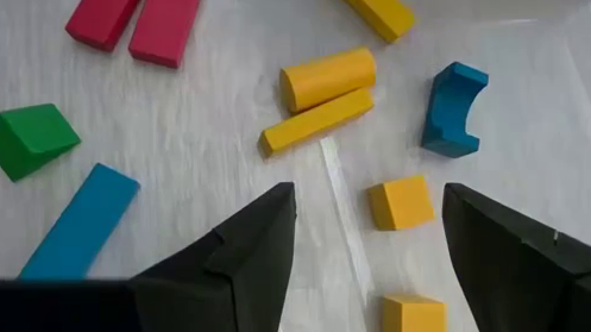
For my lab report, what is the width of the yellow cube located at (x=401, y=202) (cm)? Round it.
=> Approximately 4 centimetres.
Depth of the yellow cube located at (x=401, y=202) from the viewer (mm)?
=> 241 millimetres or so.
